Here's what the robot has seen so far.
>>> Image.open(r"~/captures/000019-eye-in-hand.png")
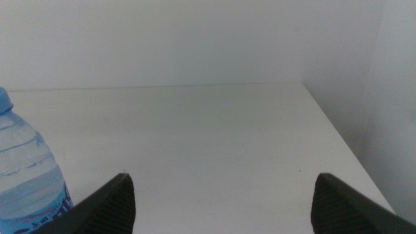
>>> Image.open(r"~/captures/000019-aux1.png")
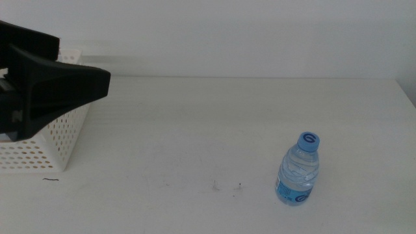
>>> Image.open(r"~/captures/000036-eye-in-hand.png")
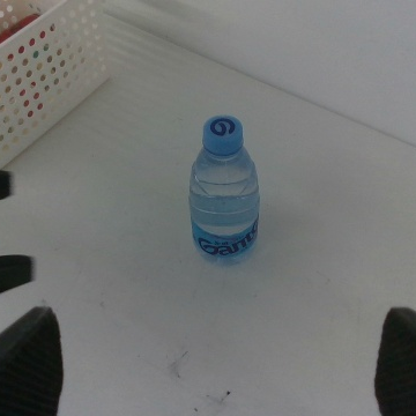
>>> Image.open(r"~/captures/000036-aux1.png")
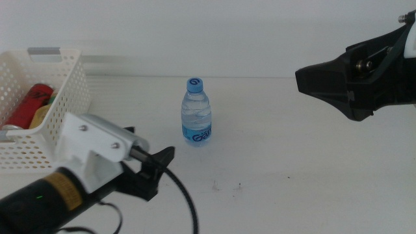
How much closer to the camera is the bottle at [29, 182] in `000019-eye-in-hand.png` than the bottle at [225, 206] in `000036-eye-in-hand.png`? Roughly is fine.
21cm
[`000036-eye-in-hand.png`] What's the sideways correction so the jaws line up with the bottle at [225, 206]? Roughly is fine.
2cm right
